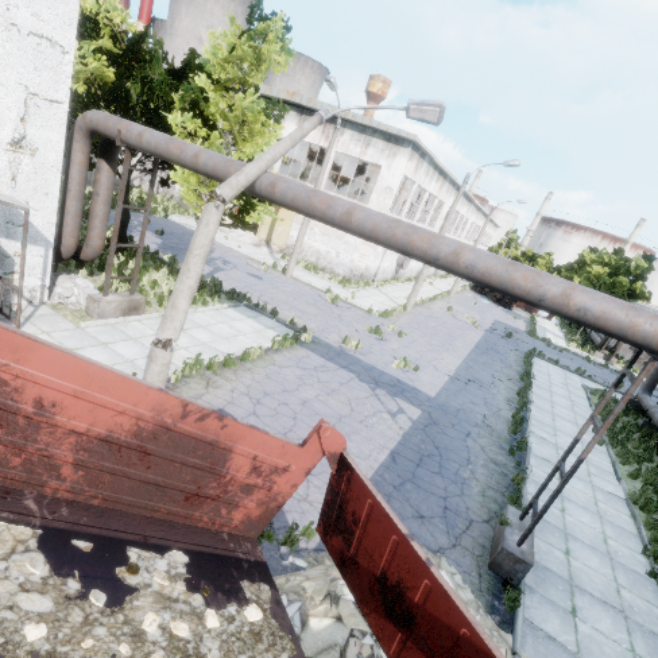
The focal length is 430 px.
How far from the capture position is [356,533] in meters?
4.74

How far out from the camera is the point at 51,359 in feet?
10.2

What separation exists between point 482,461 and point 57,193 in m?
13.9

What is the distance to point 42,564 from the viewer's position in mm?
2886

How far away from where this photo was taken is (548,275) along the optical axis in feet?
25.2

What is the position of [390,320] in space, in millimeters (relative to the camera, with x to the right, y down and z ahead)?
(3473, -407, 25801)

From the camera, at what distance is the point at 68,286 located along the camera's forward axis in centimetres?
1271

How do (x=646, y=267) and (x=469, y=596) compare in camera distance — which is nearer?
(x=469, y=596)

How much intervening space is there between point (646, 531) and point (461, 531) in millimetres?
6858

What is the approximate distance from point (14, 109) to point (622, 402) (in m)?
13.7

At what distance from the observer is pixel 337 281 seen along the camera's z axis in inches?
1184

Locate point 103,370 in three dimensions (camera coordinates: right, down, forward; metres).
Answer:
(-1.84, 0.34, 3.33)

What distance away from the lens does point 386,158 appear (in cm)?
3025

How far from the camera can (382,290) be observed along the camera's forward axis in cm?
3451

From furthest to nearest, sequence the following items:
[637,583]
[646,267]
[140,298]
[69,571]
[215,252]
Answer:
[646,267], [215,252], [140,298], [637,583], [69,571]

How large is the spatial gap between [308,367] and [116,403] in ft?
36.7

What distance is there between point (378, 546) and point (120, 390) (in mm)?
3022

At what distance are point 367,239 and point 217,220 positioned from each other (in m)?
3.00

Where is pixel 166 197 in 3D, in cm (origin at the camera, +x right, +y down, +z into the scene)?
(-1465, -1163, 3853)

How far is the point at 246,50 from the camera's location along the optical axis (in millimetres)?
14661

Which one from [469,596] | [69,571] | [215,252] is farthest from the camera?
[215,252]

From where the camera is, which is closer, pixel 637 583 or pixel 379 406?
pixel 637 583
